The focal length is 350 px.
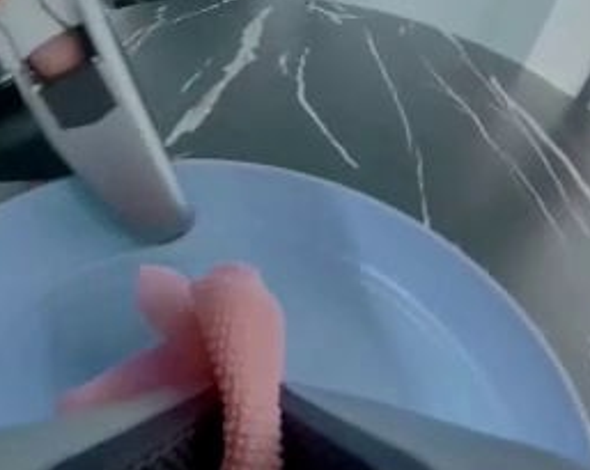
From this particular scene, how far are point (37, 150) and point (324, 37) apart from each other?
0.36m

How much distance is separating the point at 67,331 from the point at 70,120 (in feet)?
0.26

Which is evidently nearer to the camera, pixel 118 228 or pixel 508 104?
pixel 118 228

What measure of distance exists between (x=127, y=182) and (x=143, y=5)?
1.347 feet

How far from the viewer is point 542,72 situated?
1.721 feet

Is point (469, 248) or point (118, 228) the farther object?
point (469, 248)

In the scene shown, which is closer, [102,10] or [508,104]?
[102,10]

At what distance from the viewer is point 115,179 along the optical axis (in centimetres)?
10.7

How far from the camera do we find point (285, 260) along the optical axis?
0.477 ft

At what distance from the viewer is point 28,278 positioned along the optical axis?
0.359 feet

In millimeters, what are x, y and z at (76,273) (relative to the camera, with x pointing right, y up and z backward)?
(-86, -17, -121)

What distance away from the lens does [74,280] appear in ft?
0.40

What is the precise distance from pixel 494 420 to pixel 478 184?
16.8 centimetres

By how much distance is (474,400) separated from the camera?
0.394 feet

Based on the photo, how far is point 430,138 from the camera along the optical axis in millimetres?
261

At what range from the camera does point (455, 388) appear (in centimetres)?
12.4

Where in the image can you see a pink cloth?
[233,466]

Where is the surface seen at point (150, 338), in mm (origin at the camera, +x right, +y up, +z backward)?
(-53, -39, -120)
